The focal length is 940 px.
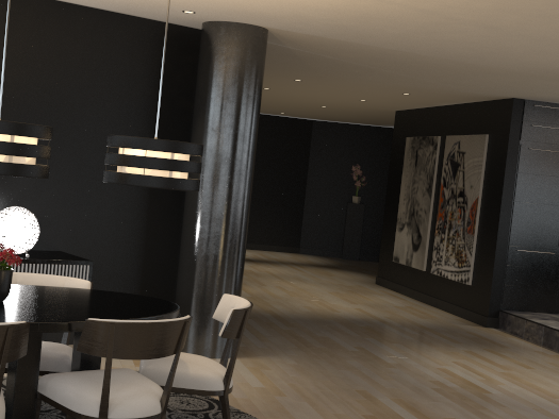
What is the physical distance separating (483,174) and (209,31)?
518cm

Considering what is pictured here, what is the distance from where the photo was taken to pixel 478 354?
9260 millimetres

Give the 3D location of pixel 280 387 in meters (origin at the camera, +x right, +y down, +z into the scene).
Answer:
(0.01, 1.31, 6.89)

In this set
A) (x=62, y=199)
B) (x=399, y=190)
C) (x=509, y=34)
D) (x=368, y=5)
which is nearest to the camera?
(x=368, y=5)

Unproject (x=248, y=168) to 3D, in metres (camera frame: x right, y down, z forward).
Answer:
(-0.26, -0.34, 7.72)

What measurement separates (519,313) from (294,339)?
3.44 metres

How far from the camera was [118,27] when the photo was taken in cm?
764

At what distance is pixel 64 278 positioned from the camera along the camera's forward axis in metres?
5.68

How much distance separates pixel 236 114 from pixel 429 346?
339 cm

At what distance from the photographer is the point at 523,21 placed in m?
6.36

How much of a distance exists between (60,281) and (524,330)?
6534mm

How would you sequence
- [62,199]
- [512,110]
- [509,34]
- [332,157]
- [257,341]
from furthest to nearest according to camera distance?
1. [332,157]
2. [512,110]
3. [257,341]
4. [62,199]
5. [509,34]

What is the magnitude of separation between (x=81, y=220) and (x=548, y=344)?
17.6ft

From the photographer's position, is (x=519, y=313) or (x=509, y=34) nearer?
(x=509, y=34)

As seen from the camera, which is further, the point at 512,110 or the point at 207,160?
the point at 512,110

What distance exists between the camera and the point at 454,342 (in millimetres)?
9823

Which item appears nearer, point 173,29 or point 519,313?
point 173,29

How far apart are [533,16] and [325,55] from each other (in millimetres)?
3177

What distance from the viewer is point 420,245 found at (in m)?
13.3

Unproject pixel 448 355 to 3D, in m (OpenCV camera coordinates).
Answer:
(1.61, 1.40, 9.02)

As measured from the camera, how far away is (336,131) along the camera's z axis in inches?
750

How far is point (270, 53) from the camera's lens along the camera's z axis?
367 inches

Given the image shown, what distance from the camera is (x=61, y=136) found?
24.4 ft
